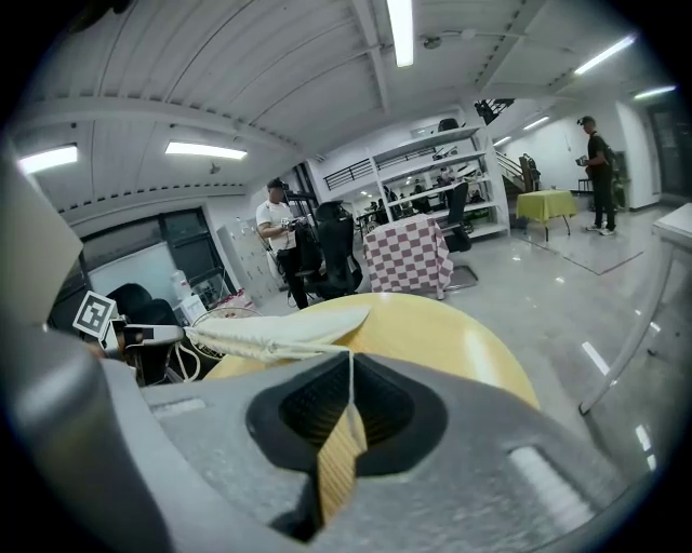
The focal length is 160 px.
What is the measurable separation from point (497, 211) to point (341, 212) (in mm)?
2891

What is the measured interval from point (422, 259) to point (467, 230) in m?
1.965

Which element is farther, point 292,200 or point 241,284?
point 292,200

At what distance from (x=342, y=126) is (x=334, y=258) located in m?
3.127

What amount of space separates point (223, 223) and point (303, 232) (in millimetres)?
2929

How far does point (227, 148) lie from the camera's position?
1.609 meters

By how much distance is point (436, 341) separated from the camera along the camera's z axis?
0.727 ft

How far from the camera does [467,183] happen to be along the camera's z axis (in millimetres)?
1109

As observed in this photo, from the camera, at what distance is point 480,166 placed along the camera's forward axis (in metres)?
2.133

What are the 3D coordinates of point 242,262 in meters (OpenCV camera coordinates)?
(-2.147, -0.178, 2.946)

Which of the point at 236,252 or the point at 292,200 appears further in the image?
the point at 292,200

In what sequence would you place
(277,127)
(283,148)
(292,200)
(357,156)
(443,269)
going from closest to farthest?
(443,269) < (277,127) < (283,148) < (292,200) < (357,156)

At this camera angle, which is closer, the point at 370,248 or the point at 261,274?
the point at 370,248

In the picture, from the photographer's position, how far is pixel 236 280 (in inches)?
125.56

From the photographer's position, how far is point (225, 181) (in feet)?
9.743

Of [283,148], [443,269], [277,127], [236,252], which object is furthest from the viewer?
[236,252]

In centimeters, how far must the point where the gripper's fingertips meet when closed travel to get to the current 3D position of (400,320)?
22.5

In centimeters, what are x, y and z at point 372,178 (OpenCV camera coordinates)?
(111.1, -455.1, 732.1)

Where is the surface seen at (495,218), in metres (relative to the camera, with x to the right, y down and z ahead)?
(2.688, -0.980, 2.343)

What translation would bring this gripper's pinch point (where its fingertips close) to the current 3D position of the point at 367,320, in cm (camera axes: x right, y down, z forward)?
(4.4, 5.1, 23.4)

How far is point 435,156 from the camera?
2.057m

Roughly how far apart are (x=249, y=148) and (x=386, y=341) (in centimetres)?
365.6

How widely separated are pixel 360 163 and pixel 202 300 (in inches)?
319.12

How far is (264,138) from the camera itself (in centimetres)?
200.9

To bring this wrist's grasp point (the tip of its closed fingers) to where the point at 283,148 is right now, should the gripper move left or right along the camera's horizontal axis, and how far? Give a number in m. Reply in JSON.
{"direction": "left", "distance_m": 1.207}

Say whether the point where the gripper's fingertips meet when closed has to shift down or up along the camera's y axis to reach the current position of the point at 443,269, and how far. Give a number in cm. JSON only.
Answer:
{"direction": "up", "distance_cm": 7.3}

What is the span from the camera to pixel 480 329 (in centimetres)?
20.2
